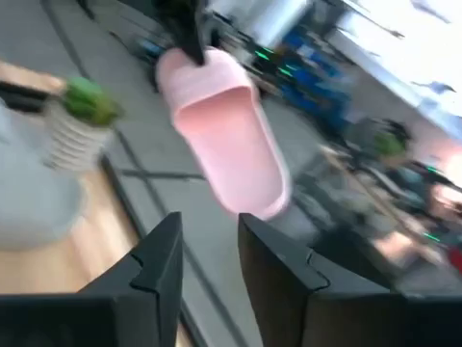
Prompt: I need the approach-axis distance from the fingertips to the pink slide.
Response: Approx. 0.266 m.

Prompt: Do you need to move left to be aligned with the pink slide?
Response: no

